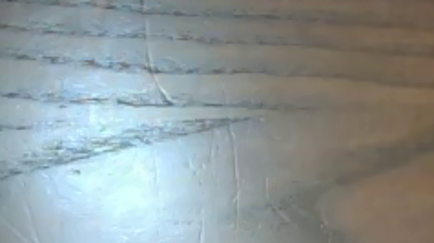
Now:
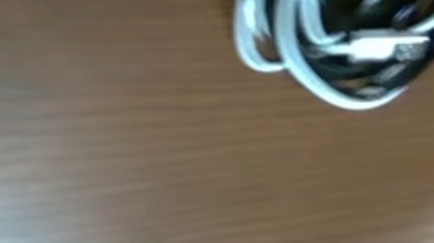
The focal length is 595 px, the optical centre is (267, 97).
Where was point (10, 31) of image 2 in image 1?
out of view
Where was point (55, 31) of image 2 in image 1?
out of view
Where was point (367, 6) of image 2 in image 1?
out of view
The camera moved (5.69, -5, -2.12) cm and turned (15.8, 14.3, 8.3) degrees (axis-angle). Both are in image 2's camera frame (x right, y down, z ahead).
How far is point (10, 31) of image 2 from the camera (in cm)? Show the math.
Same point in image 1: out of view, so can't triangulate
Depth ≈ 16.7 cm
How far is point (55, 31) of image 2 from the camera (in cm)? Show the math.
Same point in image 1: out of view, so can't triangulate
Depth ≈ 17.4 cm
